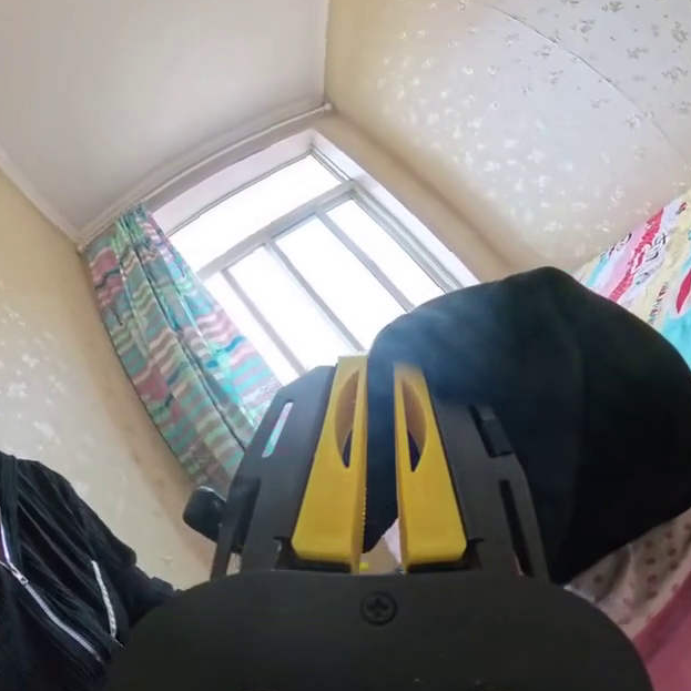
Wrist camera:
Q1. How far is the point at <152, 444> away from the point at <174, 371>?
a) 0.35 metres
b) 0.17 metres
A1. a) 0.35 metres

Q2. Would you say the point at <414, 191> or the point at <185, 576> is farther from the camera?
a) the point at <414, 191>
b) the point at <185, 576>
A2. a) the point at <414, 191>

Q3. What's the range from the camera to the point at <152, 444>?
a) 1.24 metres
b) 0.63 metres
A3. a) 1.24 metres

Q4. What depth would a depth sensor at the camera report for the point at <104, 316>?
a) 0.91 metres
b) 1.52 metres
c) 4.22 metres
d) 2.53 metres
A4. b) 1.52 metres

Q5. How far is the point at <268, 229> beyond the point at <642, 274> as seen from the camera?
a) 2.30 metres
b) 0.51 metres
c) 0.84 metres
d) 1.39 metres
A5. d) 1.39 metres

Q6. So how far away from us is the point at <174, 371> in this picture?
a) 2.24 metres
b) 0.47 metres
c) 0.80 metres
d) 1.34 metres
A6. d) 1.34 metres

